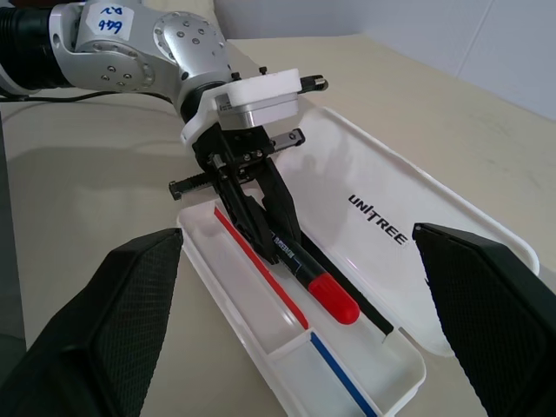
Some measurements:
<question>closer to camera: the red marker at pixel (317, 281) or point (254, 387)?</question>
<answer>point (254, 387)</answer>
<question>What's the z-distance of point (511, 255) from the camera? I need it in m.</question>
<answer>0.071</answer>
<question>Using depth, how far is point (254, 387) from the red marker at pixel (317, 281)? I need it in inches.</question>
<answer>3.1</answer>
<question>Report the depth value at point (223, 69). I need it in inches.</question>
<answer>9.6</answer>
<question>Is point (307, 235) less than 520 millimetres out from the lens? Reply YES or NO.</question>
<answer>YES</answer>
